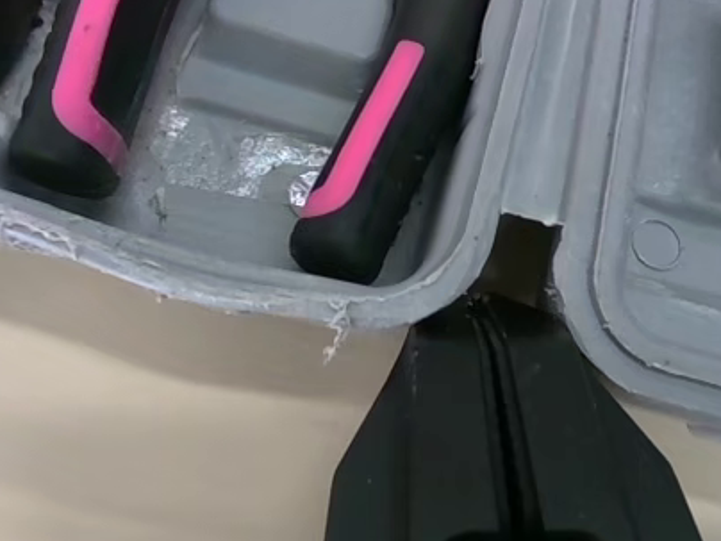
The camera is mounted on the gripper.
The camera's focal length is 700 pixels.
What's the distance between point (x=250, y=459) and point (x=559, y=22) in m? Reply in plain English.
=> The real-world distance between point (x=250, y=459) and point (x=559, y=22) is approximately 0.073 m.
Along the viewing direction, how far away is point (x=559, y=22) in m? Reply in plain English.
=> The camera is separated from point (x=559, y=22) by 0.092 m.
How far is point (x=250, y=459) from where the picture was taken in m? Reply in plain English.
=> The distance between the camera and point (x=250, y=459) comes out to 0.099 m.
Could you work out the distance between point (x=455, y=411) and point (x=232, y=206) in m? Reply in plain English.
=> The straight-line distance between point (x=455, y=411) and point (x=232, y=206) is 0.049 m.
